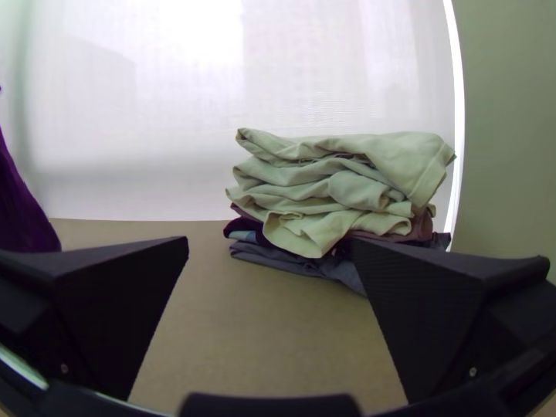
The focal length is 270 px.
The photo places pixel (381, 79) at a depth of 0.57 metres.
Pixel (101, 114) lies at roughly 0.57 metres from the camera.
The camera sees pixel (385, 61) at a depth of 0.56 metres.
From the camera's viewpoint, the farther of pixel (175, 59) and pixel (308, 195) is pixel (175, 59).
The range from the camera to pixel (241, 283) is 0.35 metres.
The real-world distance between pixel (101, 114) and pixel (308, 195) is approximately 0.61 metres.
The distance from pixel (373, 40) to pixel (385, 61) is 0.06 metres.
